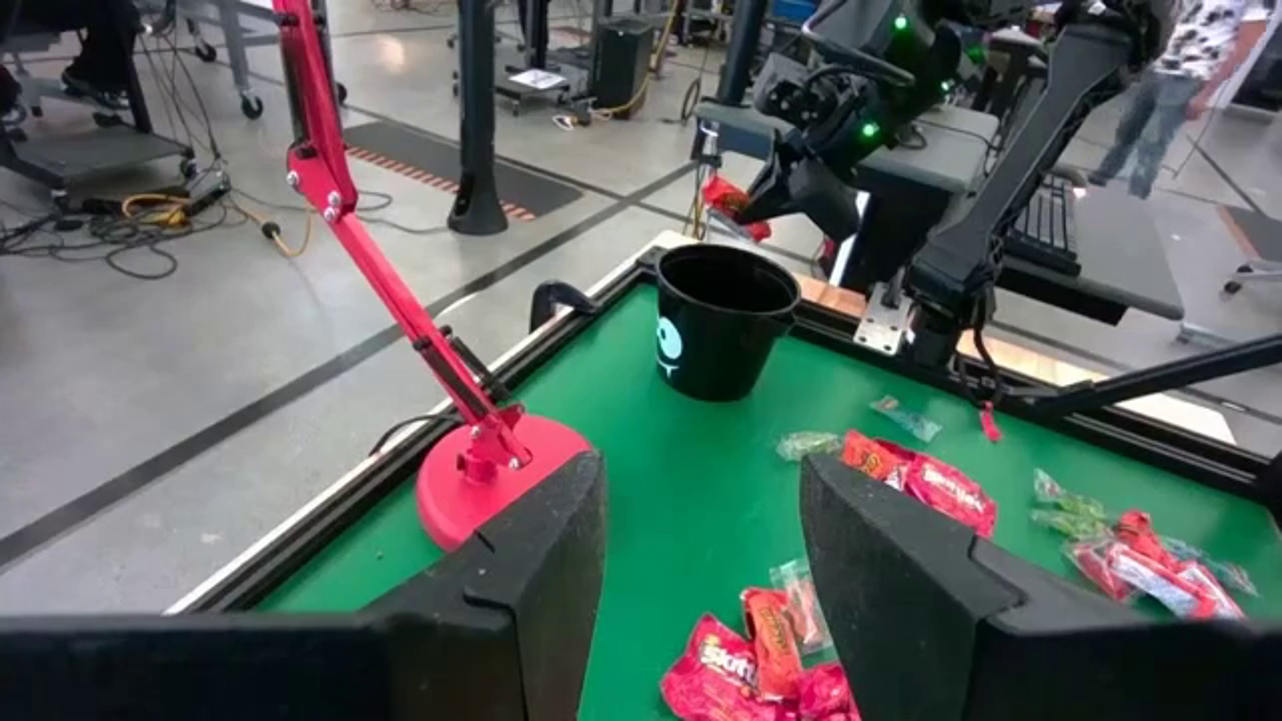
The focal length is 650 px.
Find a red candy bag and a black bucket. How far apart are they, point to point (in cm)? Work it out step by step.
Red candy bag: pixel (710, 679), depth ≈ 41.3 cm
Black bucket: pixel (702, 357), depth ≈ 63.2 cm
Gap in the image plane ≈ 20.9 cm
Depth gap = 63.2 − 41.3 = 21.9 cm
Total distance = √(gap in the image plane² + depth gap²) = √(20.9² + 21.9²) = 30.3 cm
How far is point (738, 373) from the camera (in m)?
0.647
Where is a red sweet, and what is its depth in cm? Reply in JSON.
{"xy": [768, 621], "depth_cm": 44.1}
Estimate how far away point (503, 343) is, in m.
2.151
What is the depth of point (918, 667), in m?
0.070
